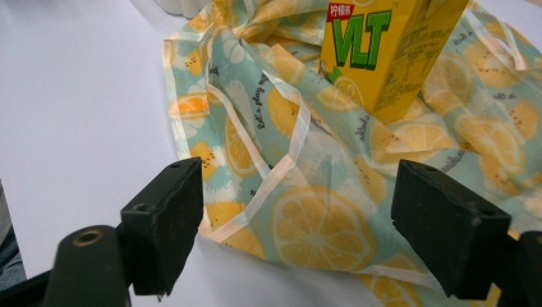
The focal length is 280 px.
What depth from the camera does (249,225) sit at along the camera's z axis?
14.6 centimetres

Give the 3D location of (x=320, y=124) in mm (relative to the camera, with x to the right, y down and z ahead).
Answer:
(25, -14, 138)

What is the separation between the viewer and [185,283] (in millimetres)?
144

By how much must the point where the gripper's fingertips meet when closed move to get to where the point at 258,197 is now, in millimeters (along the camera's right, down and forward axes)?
(-15, 16, 30)

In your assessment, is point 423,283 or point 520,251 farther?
point 423,283

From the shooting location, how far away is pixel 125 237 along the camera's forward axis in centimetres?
6.4

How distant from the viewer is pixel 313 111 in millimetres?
153

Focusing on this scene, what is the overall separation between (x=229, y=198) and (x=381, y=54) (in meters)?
0.120

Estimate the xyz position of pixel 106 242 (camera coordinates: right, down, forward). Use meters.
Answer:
(-0.036, 0.019, 0.060)

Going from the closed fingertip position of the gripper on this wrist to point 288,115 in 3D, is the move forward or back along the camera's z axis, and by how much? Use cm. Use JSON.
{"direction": "forward", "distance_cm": 3.1}

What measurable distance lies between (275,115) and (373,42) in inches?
2.78

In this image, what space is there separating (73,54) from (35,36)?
0.057 metres

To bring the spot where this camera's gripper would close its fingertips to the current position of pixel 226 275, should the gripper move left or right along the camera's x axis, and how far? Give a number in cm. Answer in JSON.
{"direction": "left", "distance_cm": 3.2}

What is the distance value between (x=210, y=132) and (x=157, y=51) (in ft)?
0.375

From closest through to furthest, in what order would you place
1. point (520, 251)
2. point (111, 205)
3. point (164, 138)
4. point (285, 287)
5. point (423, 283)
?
point (520, 251), point (423, 283), point (285, 287), point (111, 205), point (164, 138)

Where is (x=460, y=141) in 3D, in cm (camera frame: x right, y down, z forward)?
(12.8, -0.8, 18.5)

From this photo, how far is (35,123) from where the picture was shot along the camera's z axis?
20.8cm

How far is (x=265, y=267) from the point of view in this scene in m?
0.148

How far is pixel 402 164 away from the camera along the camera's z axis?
3.66 inches

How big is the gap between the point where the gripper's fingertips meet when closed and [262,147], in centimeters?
4.4

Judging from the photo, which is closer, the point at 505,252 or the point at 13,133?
the point at 505,252

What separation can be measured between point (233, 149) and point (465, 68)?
0.572ft

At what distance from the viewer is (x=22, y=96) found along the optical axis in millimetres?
223

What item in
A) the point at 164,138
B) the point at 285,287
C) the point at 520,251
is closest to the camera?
the point at 520,251

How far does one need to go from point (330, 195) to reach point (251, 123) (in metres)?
0.061

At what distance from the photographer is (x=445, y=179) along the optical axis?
80 millimetres

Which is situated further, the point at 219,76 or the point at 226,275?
the point at 219,76
